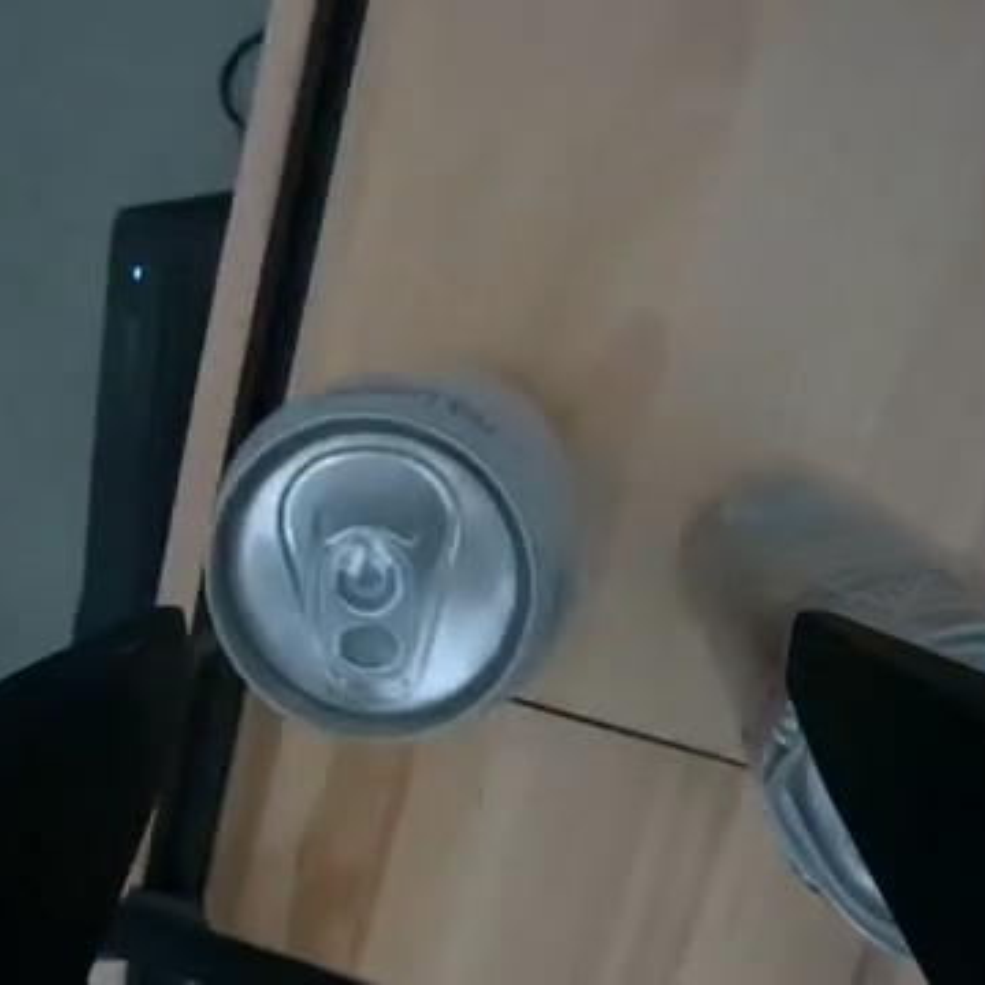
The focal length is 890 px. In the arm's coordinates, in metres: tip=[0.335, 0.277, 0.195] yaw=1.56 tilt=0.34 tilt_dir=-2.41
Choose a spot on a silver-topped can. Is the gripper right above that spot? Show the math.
Silver-topped can: at (392, 559)
Going straight down, the gripper lands at: (533, 595)
Offset right in the image: about -0.022 m
Offset up in the image: about 0.007 m
Image right, in the arm's axes = (cos(yaw), sin(yaw)) = (cos(1.56), sin(1.56)) = (0.011, 1.000)
Image up, in the arm's axes = (-sin(yaw), cos(yaw)) = (-1.000, 0.011)
Move = offset right * image right + offset up * image up = -0.022 * (0.011, 1.000) + 0.007 * (-1.000, 0.011) = (-0.007, -0.022) m
Goal = tip + move = (0.335, 0.277) + (-0.007, -0.022) = (0.328, 0.255) m
Length of the move = sqrt((-0.007)^2 + (-0.022)^2) = 0.023 m
Lined up (within 0.02 m)? 0.023 >= 0.02, so no
